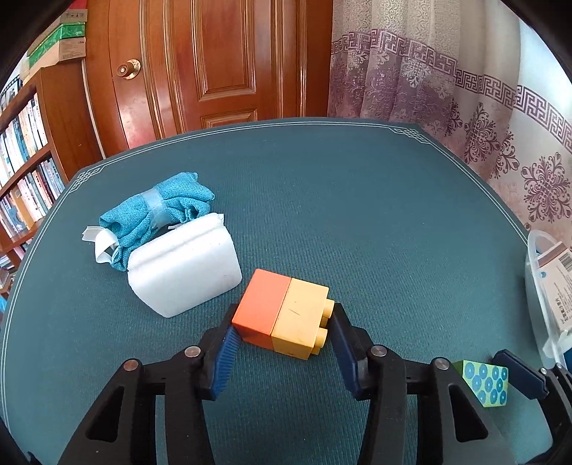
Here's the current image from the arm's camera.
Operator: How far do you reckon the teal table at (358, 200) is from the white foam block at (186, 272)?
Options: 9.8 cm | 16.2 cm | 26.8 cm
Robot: 16.2 cm
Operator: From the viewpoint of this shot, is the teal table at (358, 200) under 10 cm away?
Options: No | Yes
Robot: No
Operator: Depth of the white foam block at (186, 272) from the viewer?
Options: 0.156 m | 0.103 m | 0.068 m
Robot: 0.103 m
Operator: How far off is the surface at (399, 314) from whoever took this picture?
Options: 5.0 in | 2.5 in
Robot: 5.0 in
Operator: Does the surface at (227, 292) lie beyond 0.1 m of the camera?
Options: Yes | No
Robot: Yes
